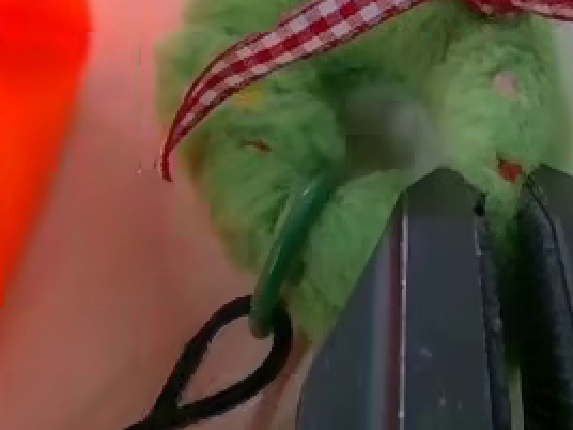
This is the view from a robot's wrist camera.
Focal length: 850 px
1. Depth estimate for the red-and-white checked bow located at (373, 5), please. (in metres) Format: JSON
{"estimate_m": 0.108}
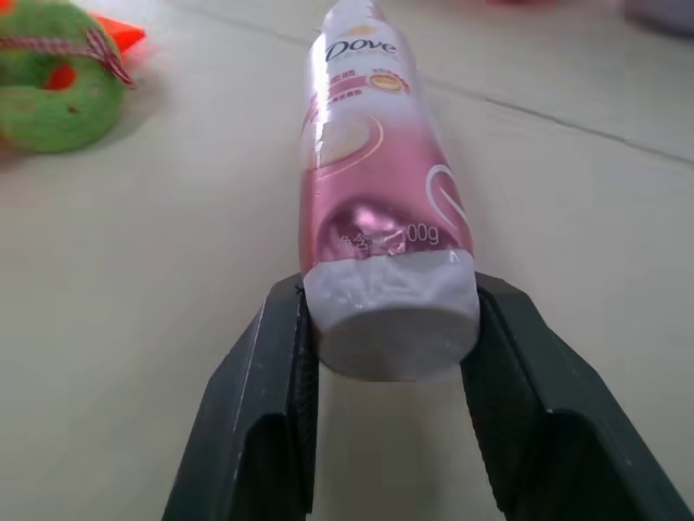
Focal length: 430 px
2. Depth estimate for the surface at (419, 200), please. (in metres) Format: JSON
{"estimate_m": 0.081}
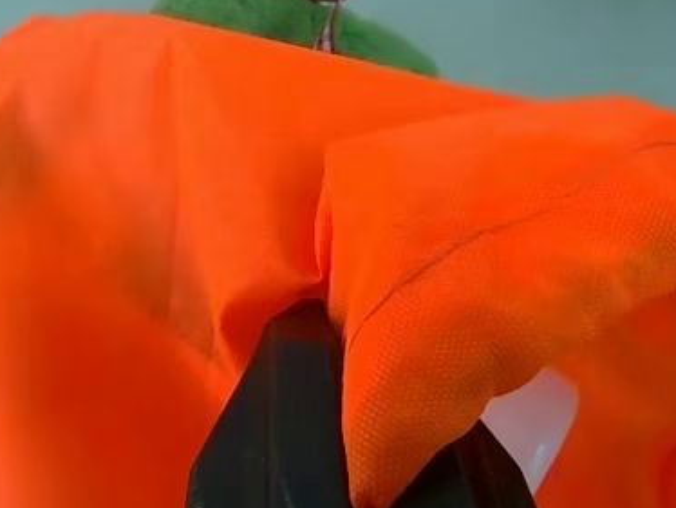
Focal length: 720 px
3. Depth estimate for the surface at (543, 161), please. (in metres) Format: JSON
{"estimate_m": 0.075}
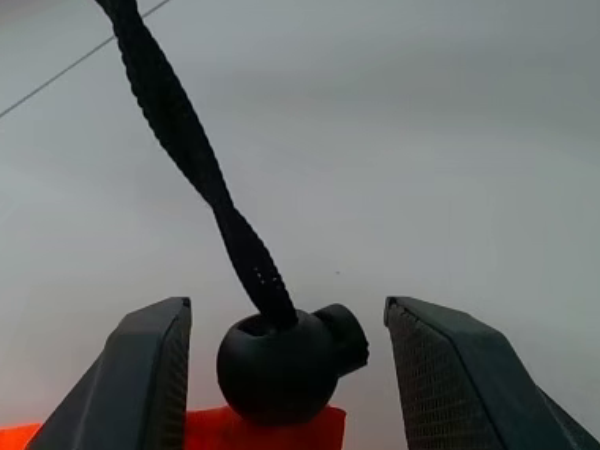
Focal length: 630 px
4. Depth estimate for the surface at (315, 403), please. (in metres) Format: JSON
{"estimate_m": 0.099}
